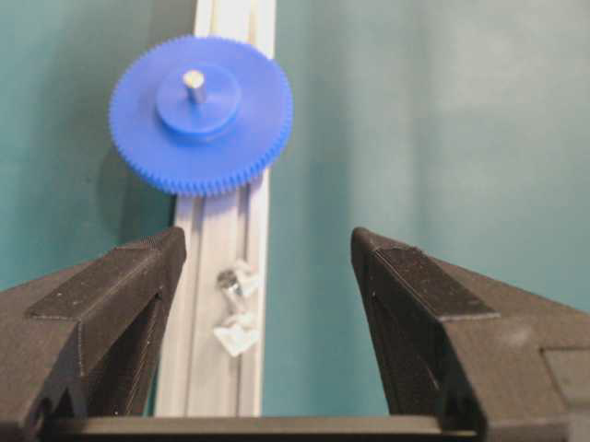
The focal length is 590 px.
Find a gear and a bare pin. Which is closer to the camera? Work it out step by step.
Gear: at (148, 138), depth ≈ 37.2 cm
Bare pin: at (228, 281), depth ≈ 30.8 cm
Compare the depths: 30.8 < 37.2
Closer: bare pin
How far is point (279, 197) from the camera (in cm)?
41.0
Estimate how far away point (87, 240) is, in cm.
39.7
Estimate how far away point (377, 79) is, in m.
0.460
